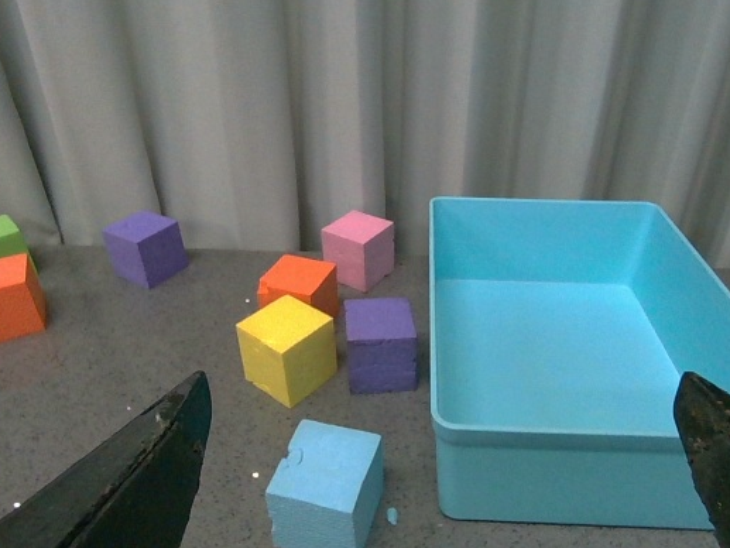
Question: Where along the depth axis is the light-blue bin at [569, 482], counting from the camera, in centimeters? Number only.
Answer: 34.9

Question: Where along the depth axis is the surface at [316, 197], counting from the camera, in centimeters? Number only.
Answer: 71.6

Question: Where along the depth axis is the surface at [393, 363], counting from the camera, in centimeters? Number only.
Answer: 48.0

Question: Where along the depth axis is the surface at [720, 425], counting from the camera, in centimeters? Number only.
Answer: 8.5

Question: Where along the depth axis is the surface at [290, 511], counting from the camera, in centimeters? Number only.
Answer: 35.4

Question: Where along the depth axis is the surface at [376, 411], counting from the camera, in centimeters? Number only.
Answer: 47.9

